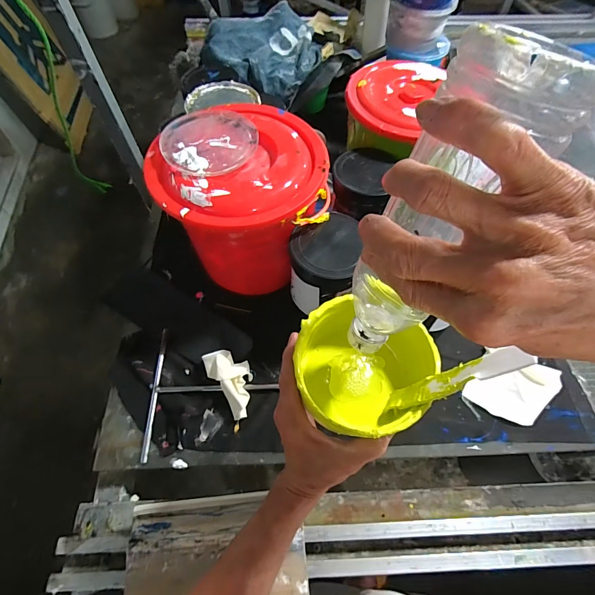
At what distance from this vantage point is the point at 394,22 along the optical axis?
0.583 metres

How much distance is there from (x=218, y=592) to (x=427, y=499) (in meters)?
0.278

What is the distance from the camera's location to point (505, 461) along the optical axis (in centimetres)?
104.9

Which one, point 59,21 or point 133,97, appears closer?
point 59,21

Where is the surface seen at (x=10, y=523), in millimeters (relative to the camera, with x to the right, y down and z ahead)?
(-930, 732, 1117)

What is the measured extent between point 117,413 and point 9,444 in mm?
1053

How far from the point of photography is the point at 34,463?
4.016ft

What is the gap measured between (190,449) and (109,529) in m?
0.124

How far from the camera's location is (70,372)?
1.376 meters

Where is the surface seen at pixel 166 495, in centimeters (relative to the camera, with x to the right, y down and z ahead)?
(-40.8, 61.6, 107.5)

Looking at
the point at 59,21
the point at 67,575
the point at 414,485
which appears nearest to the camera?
the point at 67,575

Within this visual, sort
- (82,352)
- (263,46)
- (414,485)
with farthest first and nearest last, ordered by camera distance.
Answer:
1. (82,352)
2. (414,485)
3. (263,46)

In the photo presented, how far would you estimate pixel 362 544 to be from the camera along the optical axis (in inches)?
16.55

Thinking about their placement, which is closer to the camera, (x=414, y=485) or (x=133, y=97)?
(x=414, y=485)

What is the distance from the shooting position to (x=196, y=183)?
41.2cm

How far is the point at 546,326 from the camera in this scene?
0.135 m

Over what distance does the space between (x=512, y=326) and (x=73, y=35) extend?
0.627 m

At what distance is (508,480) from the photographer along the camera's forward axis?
102.8cm

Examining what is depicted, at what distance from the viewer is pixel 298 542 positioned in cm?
38.5

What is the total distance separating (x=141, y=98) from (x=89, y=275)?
116.2 centimetres

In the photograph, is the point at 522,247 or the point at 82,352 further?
the point at 82,352

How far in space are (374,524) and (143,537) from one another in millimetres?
265

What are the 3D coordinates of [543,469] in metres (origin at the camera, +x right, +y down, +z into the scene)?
(0.580, 0.406, 0.816)
